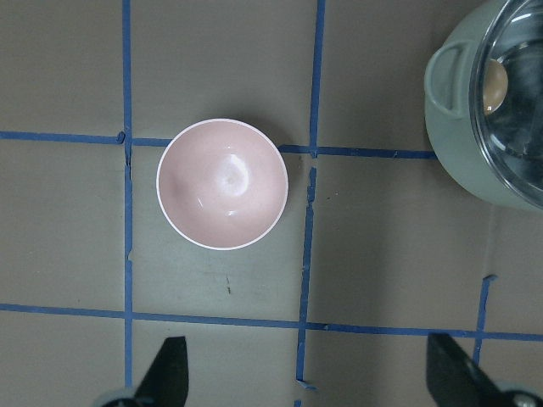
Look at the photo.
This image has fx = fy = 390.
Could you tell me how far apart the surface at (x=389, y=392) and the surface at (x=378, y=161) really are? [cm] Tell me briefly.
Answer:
Around 32.2 centimetres.
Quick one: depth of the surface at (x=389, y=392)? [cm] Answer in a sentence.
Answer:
The depth is 54.7 centimetres.
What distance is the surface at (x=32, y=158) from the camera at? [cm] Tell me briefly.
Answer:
Somewhere near 51.3 centimetres.
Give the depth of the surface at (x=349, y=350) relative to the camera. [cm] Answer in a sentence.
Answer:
Its depth is about 54.0 centimetres.
